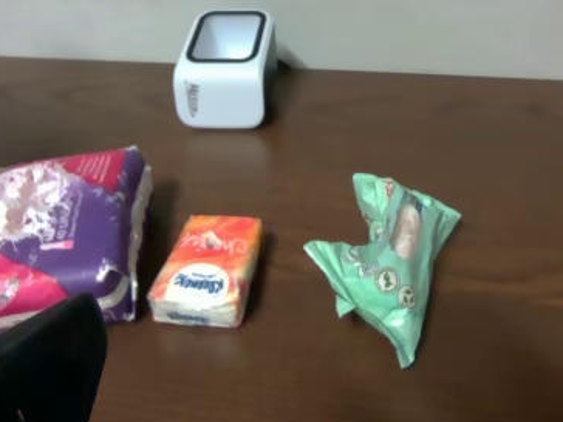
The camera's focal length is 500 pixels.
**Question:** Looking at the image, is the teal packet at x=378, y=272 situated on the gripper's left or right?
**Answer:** right

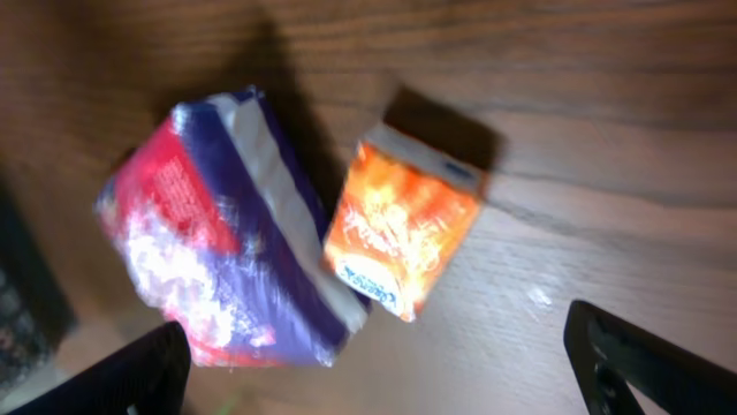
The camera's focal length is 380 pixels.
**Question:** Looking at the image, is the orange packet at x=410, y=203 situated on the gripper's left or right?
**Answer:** right

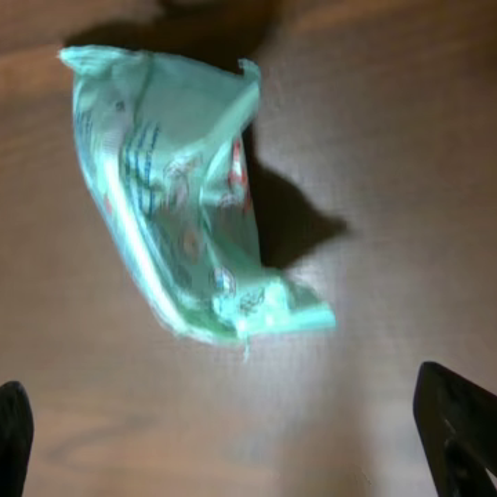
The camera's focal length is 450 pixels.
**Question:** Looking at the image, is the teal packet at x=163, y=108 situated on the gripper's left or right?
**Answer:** left

